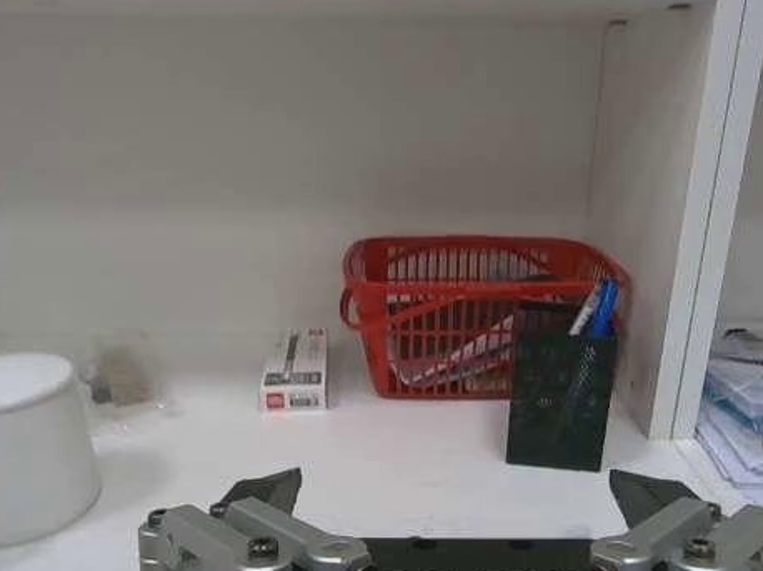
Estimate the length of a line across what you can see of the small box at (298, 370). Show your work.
True size: about 5.8 cm
Opposite edges: (264, 370), (327, 370)
Size in pixels = 327 - 264 = 63 px
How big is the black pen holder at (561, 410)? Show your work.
True size: about 13.0 cm
Opposite edges: (557, 468), (569, 303)
Size in pixels = sqrt((569 - 557)^2 + (468 - 303)^2) = 165 px
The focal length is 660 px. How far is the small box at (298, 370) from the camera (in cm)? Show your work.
Distance from the camera = focal length * true size / size in pixels = 660 * 5.8 / 63 = 60.8 cm
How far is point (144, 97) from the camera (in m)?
0.640
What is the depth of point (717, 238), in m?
0.473
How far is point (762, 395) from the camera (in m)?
0.518
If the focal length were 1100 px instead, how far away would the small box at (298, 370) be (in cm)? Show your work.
Distance from the camera = focal length * true size / size in pixels = 1100 * 5.8 / 63 = 101.3 cm
